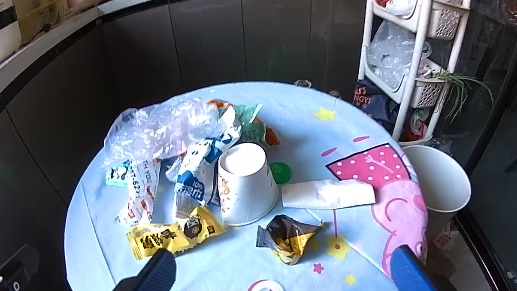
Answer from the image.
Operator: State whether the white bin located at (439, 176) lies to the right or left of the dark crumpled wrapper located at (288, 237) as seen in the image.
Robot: right
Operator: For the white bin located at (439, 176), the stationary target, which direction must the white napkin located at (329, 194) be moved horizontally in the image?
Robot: right
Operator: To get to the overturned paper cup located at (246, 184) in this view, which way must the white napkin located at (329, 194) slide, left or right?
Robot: left
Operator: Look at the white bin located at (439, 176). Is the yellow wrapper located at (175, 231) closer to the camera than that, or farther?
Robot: closer
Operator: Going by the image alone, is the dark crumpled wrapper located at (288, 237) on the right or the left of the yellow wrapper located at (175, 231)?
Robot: right
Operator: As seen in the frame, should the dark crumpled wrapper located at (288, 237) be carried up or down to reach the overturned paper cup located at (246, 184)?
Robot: up
